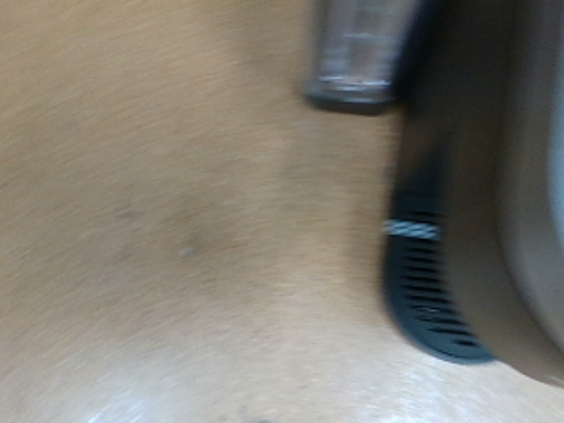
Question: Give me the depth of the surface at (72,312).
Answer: The depth is 426 millimeters.

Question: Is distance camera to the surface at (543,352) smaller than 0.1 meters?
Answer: no

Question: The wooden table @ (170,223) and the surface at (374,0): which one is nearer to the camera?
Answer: The surface at (374,0), by the look of it.

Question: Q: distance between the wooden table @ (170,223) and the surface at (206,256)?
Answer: Somewhere around 37 millimeters.

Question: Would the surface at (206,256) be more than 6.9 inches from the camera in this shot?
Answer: yes

